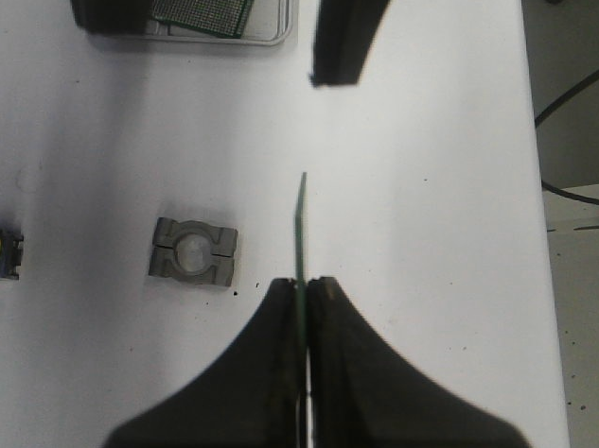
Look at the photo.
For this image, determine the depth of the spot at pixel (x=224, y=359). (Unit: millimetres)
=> 82 millimetres.
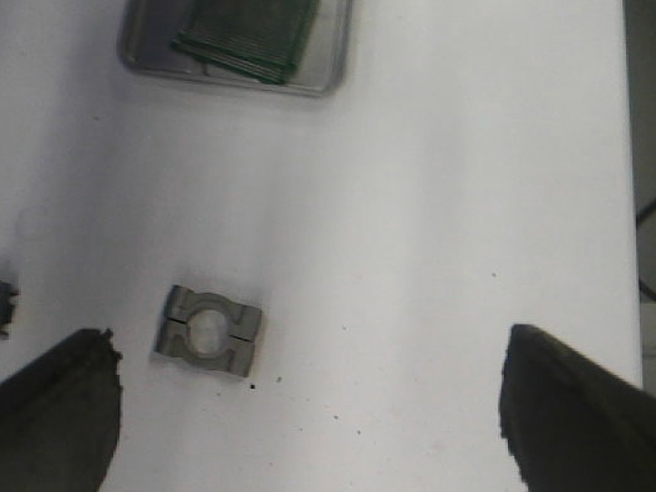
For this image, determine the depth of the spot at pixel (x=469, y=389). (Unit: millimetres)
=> 340 millimetres.
